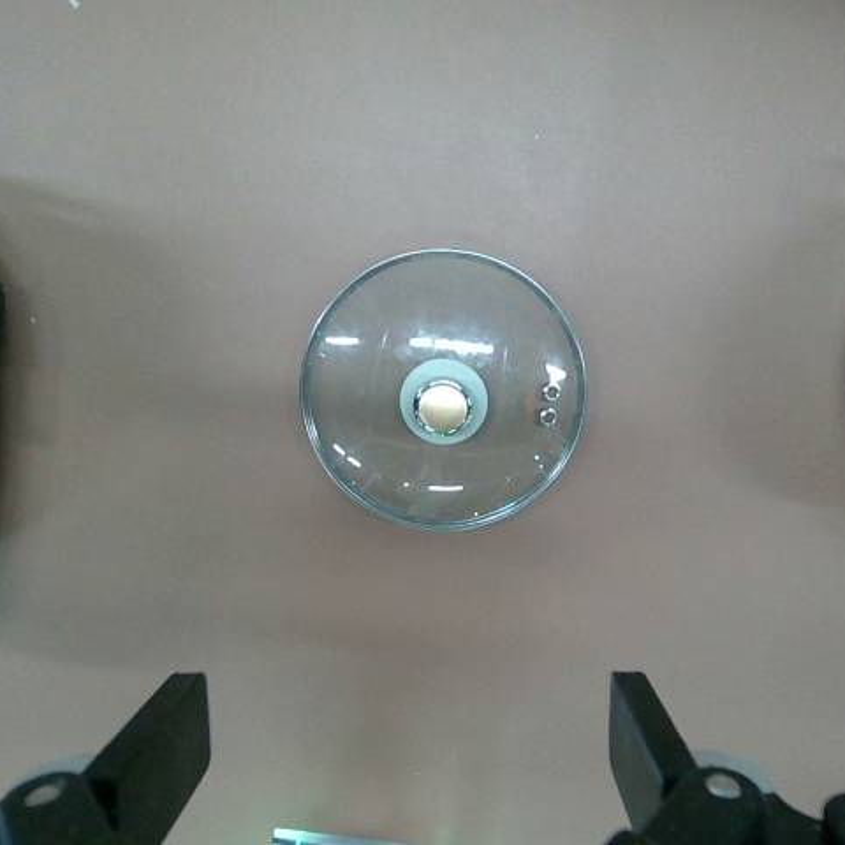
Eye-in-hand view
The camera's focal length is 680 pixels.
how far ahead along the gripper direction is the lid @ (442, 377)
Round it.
Roughly 0.37 meters.

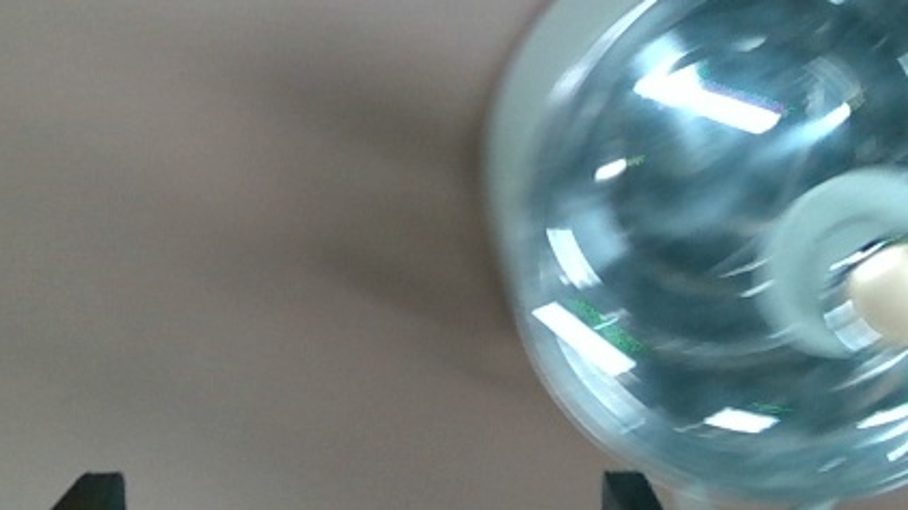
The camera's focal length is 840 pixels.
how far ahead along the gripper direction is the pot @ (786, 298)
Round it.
Roughly 0.13 meters.

